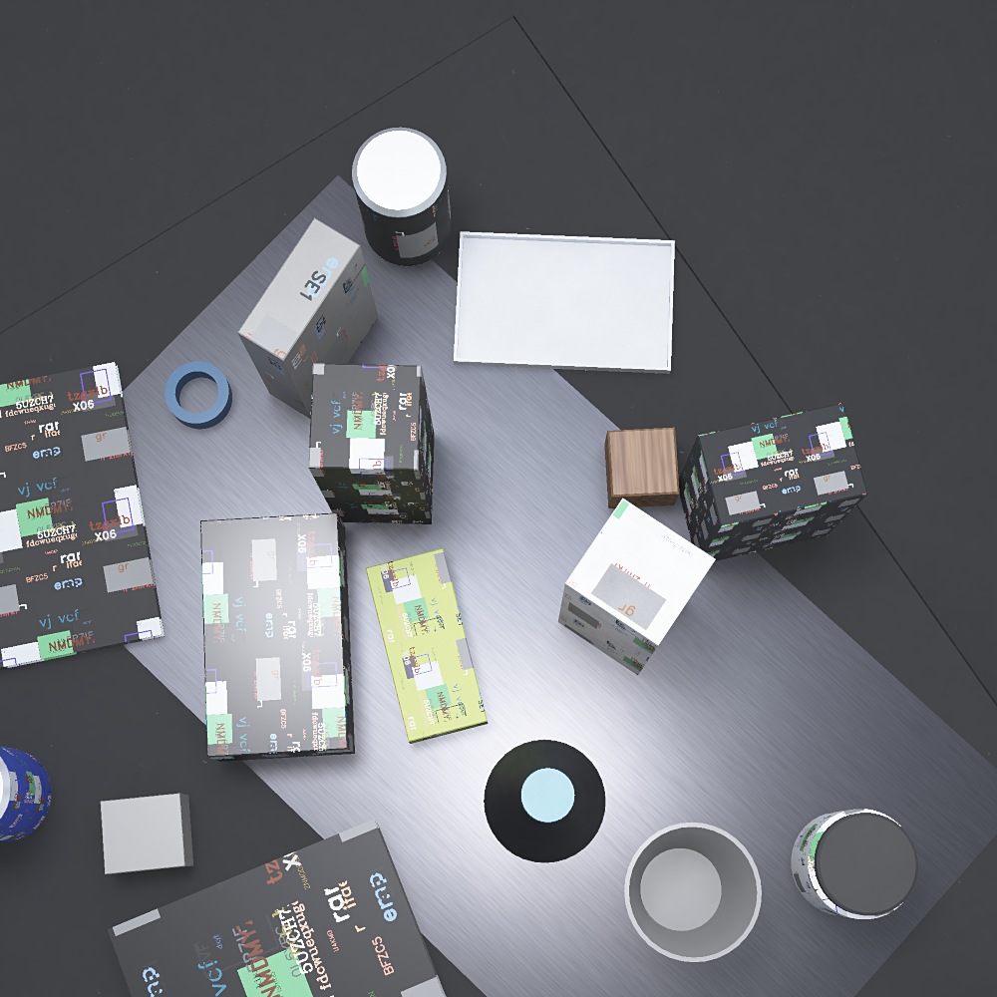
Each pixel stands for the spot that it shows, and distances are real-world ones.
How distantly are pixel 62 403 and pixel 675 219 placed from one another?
88.6cm

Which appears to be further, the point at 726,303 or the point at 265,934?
the point at 726,303

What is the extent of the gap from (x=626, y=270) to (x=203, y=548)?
38.0 centimetres

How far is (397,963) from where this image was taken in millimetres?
1339

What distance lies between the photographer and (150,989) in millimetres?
1337

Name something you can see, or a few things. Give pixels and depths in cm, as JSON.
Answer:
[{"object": "jar", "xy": [854, 863], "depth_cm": 126.8}, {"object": "block", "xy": [147, 833], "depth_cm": 134.3}]

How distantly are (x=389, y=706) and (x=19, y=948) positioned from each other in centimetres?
31.2

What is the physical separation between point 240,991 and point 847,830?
432 millimetres

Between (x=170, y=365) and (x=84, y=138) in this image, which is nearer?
(x=170, y=365)

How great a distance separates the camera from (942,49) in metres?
2.141

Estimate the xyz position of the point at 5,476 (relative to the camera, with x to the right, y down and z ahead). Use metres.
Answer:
(-0.363, -0.016, 1.417)

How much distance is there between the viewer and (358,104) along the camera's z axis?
2.135 m

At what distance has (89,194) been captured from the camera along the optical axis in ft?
6.949

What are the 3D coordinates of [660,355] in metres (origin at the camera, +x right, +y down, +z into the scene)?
(0.121, -0.107, 1.439)

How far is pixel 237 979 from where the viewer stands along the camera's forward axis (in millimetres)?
1338

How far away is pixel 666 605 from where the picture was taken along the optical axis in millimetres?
1202

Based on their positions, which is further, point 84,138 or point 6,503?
point 84,138

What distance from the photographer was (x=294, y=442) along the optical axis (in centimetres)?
143.2
